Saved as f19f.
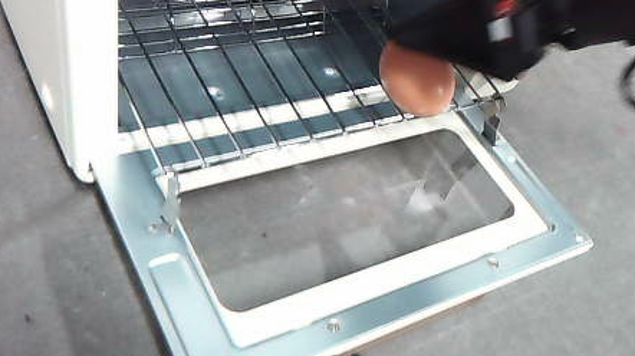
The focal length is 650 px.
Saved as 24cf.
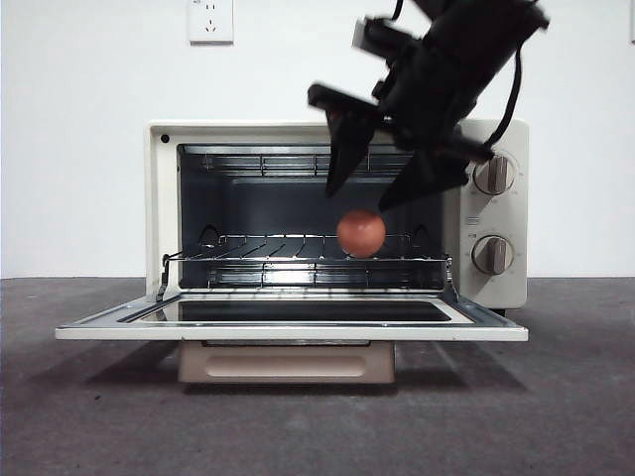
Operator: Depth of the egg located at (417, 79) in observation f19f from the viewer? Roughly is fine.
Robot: The egg located at (417, 79) in observation f19f appears at a camera distance of 42 cm.
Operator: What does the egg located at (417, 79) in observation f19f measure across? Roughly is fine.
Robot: The span of the egg located at (417, 79) in observation f19f from edge to edge is 5 cm.
